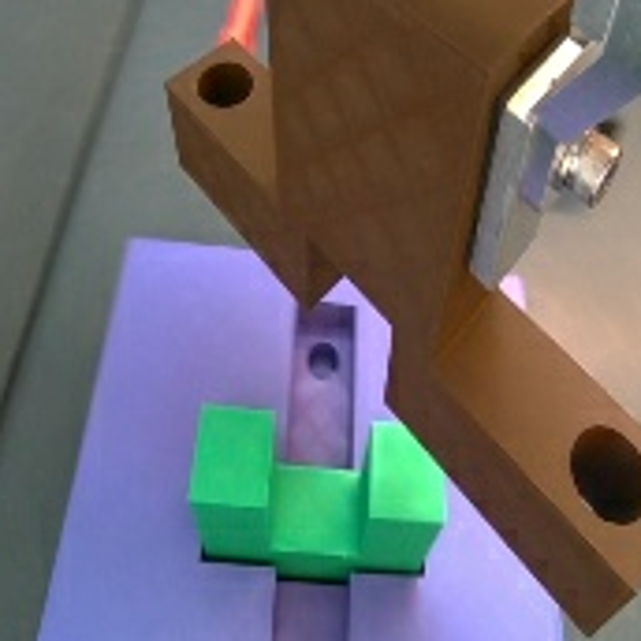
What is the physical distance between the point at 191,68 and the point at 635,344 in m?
0.322

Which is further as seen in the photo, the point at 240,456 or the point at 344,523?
the point at 344,523

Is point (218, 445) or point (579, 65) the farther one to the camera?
point (218, 445)

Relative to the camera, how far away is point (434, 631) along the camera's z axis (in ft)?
0.867

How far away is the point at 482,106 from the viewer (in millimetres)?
107

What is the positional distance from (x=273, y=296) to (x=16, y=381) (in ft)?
0.537

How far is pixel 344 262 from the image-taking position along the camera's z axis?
17.3 cm

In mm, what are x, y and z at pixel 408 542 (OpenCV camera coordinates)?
(37, 69, 245)

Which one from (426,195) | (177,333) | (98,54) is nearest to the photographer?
(426,195)

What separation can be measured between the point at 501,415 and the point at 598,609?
44mm

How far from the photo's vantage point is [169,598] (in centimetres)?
26.6

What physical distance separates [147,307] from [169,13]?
26.6cm

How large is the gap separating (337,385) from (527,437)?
182 mm

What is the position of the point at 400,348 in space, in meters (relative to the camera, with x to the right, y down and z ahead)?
(0.024, 0.006, 0.171)

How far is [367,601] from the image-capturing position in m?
0.269

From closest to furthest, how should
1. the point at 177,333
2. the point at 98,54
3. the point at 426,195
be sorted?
the point at 426,195 < the point at 177,333 < the point at 98,54

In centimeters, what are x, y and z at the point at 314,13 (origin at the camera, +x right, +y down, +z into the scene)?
(-0.1, -5.4, 13.2)

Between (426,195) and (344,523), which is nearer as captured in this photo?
(426,195)

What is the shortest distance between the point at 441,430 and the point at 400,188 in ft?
0.206

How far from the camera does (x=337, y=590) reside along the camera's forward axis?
0.288 meters

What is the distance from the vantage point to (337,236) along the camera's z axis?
0.555 ft

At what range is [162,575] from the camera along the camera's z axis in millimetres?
270

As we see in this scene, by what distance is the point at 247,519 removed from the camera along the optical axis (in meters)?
0.240
